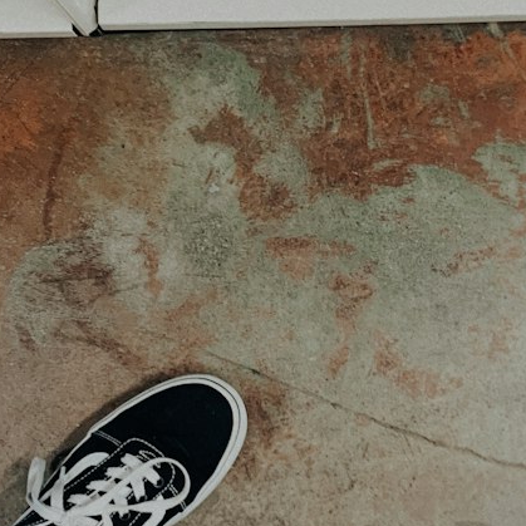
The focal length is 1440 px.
1. Find the depth of the white shoelace at pixel x=97, y=497. Use a full sentence.
From the look of it, the white shoelace at pixel x=97, y=497 is 1.21 m from the camera.
